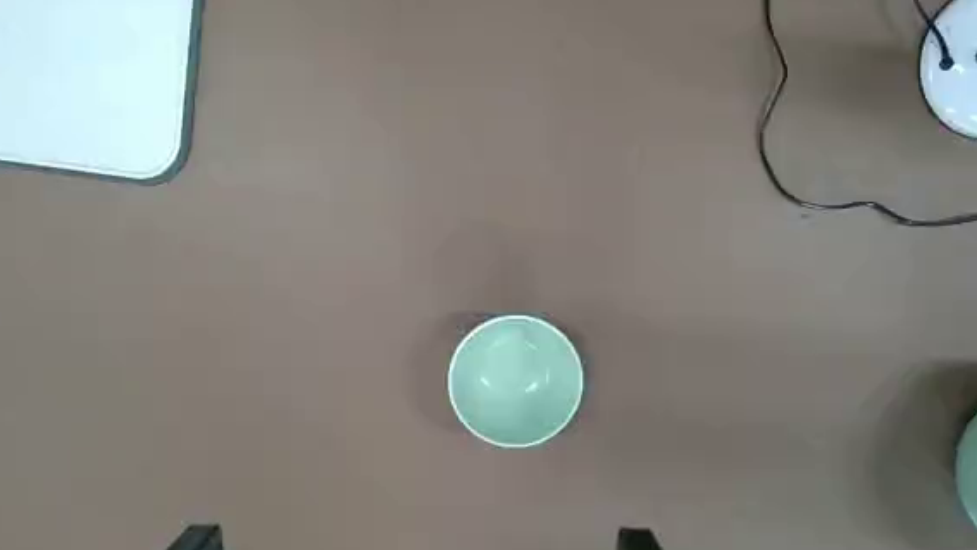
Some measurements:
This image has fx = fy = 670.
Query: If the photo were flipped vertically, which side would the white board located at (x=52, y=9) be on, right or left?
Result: left
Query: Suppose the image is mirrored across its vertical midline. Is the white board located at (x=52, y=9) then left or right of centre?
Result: right
